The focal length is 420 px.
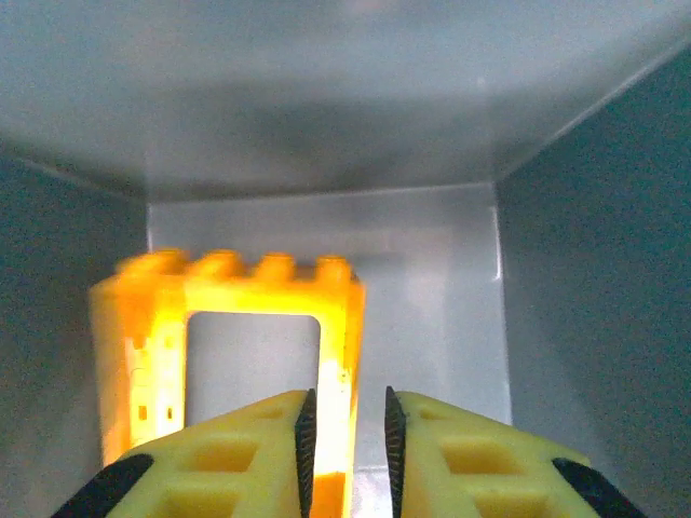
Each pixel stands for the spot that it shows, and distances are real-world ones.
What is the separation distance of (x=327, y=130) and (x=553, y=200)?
0.201 ft

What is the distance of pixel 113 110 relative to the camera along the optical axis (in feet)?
0.256

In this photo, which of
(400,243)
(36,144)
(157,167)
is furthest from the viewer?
(400,243)

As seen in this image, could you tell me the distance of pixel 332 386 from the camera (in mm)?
108

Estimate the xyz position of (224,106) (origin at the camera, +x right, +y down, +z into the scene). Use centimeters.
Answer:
(-2.3, -2.9, 7.9)

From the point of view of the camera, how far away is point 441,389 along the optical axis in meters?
0.152

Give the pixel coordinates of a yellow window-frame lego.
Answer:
[221,297]

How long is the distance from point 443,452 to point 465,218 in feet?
0.330

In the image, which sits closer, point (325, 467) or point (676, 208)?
point (676, 208)

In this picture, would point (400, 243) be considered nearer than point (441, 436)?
No

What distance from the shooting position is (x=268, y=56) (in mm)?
63

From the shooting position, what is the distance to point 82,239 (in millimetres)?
120

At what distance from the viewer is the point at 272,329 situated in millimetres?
152

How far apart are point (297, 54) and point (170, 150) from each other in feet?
0.164

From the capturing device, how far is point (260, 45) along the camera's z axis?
60 millimetres

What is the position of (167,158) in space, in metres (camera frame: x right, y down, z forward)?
(-0.045, -0.025, 0.105)

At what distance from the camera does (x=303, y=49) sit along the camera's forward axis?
6.2 cm

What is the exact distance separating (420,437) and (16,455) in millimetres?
96
